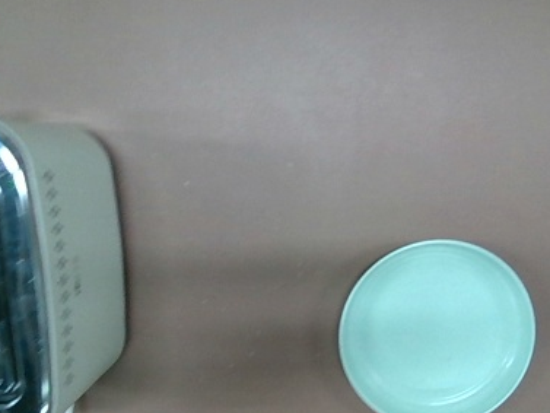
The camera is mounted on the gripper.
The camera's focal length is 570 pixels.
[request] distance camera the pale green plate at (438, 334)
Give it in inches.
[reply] about 22.5 inches
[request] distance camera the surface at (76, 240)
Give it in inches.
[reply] about 18.8 inches
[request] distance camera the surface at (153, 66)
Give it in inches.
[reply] about 22.8 inches
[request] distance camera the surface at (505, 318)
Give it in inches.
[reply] about 22.0 inches
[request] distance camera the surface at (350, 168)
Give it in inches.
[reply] about 22.5 inches
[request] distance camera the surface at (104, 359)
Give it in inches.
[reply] about 21.1 inches
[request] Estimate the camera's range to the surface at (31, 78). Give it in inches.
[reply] about 23.2 inches
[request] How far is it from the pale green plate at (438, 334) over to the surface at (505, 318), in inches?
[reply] about 2.8 inches
